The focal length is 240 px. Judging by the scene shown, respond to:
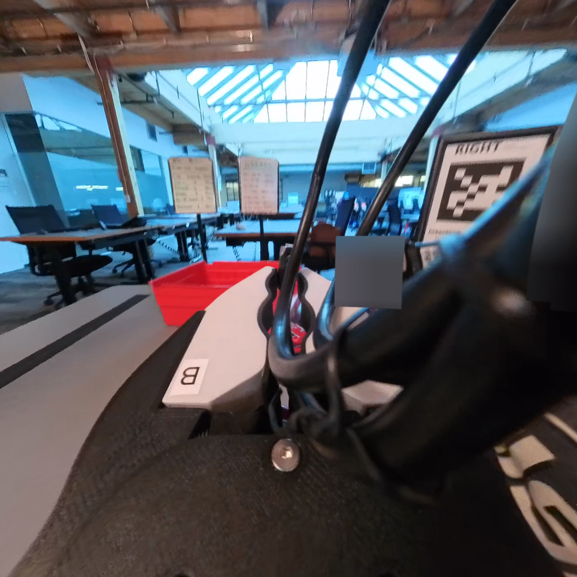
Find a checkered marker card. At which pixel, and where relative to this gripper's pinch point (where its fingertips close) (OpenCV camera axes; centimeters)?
(480, 187), offset (49.5, -25.0, 47.8)

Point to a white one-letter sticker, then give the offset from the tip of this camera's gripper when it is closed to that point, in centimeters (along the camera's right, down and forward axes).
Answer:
(187,376), offset (-2.8, 3.5, -7.4)

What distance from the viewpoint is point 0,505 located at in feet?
0.700

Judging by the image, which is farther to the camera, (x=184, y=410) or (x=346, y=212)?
(x=346, y=212)

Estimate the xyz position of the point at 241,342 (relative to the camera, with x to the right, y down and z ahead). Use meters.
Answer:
(-0.016, 0.018, 0.081)

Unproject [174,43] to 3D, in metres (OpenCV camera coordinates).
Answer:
(-1.592, -3.424, 3.378)

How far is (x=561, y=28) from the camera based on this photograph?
10.296 feet

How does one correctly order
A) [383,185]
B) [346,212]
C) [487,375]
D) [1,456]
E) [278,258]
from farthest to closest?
[278,258] > [346,212] > [1,456] > [383,185] > [487,375]

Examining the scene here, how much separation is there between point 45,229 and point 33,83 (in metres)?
3.364

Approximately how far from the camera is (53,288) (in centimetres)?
308.2

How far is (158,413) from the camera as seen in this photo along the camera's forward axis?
2.39 inches

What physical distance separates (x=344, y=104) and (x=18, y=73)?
6308 mm

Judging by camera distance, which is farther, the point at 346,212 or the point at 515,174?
the point at 346,212

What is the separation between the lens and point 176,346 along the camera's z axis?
0.261 ft

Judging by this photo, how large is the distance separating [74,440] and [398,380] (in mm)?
375

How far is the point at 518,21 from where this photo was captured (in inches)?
121.71

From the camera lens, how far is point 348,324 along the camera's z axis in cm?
7.1

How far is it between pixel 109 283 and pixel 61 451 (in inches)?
133.40

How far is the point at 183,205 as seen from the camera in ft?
4.874
